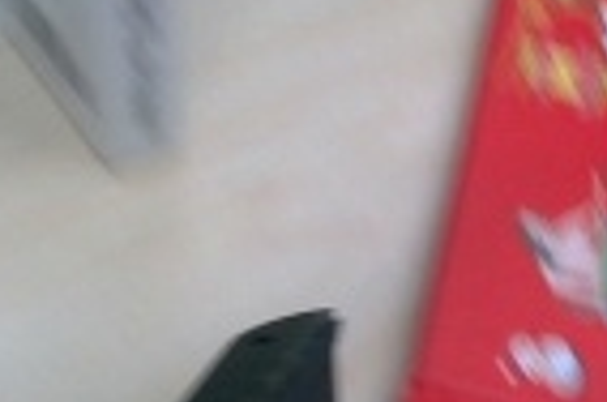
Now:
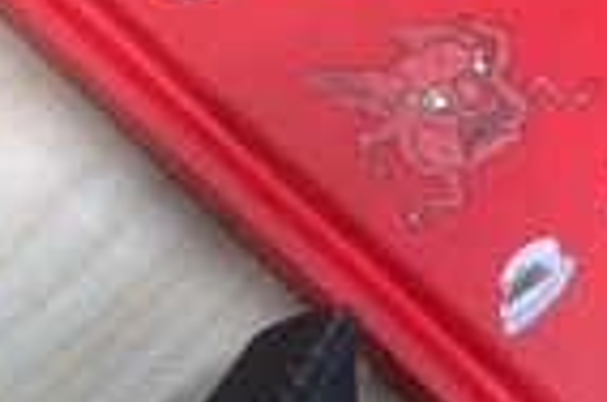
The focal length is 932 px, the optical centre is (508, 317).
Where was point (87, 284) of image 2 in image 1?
hidden
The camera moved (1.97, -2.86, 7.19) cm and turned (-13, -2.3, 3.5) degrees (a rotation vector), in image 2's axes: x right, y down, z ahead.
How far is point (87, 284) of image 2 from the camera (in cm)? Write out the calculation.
Match in image 1: hidden, so can't triangulate
Estimated depth ~ 10.9 cm
